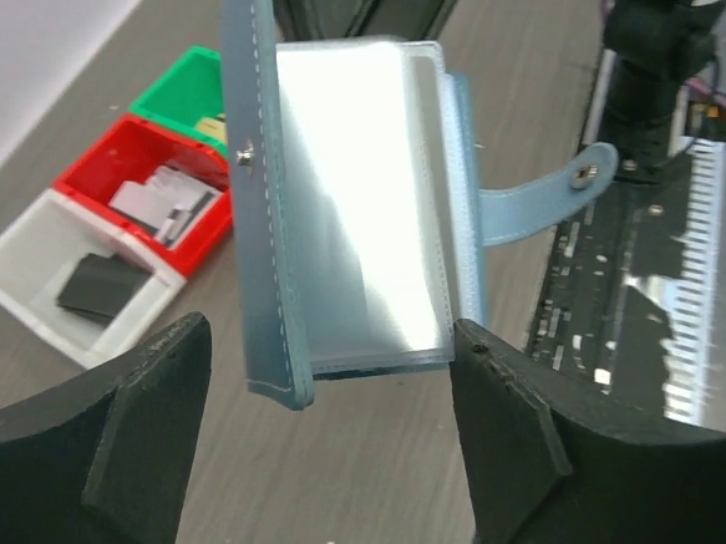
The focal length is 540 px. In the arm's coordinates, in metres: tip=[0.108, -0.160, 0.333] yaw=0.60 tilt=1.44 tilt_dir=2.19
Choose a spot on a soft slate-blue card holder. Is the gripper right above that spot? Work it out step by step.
Soft slate-blue card holder: pixel (367, 218)
Going straight down, the gripper lands at: (327, 326)
Gap right in the picture ≈ 0.015 m
Gap up in the picture ≈ 0.025 m
Picture right, in the arm's axes = (cos(yaw), sin(yaw)) = (cos(0.60), sin(0.60)) = (0.825, 0.565)
Picture up, in the arm's axes = (-sin(yaw), cos(yaw)) = (-0.565, 0.825)
Move = gap right × picture right + gap up × picture up = 0.015 × (0.825, 0.565) + 0.025 × (-0.565, 0.825) = (-0.002, 0.029) m
Target = tip + move = (0.108, -0.160) + (-0.002, 0.029) = (0.106, -0.131) m
Length of the move = √((-0.002)² + 0.029²) = 0.029 m
Lined up (within 0.02 m)? 0.029 ≥ 0.02, so no
